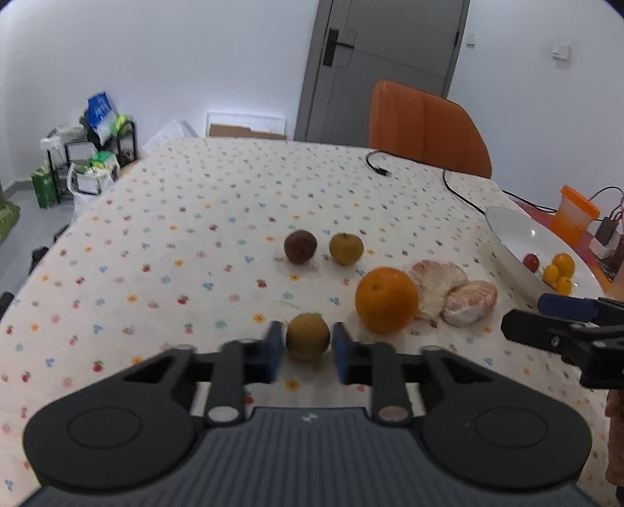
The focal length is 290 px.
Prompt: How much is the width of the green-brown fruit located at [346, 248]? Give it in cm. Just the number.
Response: 2.8

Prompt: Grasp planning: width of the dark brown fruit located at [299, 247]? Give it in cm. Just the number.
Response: 2.6

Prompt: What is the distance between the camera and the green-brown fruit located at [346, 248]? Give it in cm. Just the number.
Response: 22.8

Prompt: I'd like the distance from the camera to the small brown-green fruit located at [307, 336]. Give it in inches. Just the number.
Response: 5.7

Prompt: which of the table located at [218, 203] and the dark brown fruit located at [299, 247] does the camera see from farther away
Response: table

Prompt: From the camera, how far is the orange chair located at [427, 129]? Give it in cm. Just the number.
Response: 67.8

